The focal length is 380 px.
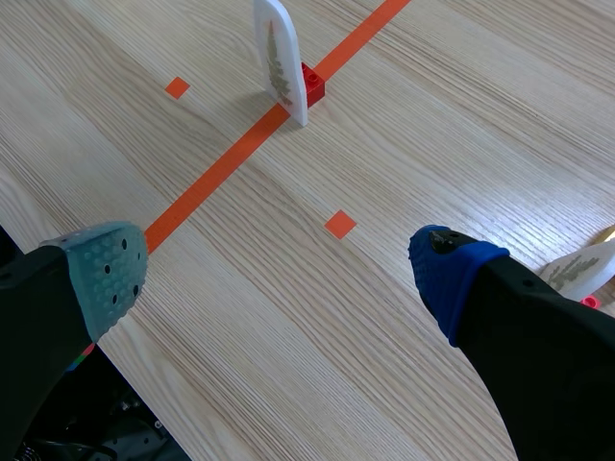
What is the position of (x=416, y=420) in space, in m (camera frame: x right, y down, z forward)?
(0.075, 0.139, 0.269)

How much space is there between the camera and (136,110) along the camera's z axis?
1.220 ft

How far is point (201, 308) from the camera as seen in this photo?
0.308 m

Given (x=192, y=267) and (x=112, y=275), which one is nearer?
(x=112, y=275)

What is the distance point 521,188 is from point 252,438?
292 mm

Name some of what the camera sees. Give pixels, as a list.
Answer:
- small red block [311, 83]

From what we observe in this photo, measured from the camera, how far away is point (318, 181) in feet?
1.088

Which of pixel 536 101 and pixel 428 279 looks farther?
pixel 536 101

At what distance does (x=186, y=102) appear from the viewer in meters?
0.369

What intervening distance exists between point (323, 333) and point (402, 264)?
0.274ft

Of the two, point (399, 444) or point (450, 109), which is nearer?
point (399, 444)

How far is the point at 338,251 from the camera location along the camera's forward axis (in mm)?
312

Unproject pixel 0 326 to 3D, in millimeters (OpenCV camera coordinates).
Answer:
(-61, 19, 73)

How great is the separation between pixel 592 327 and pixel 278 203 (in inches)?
11.09

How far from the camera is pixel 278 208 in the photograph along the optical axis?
0.327m

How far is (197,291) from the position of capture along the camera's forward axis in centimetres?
31.2

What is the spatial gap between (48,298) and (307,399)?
23.3 centimetres

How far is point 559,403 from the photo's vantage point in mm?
67
